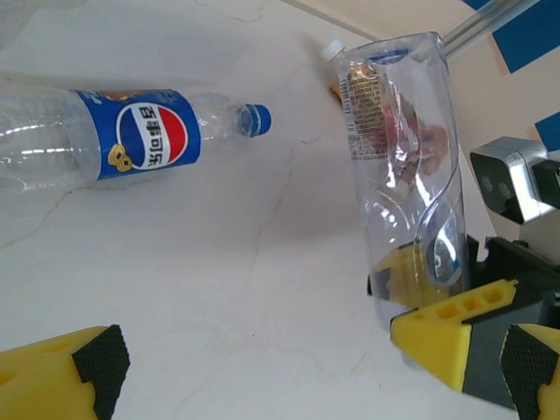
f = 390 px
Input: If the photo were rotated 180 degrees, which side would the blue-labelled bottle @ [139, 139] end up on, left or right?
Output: right
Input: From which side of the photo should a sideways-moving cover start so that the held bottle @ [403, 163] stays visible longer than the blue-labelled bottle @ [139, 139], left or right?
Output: left
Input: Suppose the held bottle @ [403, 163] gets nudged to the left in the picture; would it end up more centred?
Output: yes
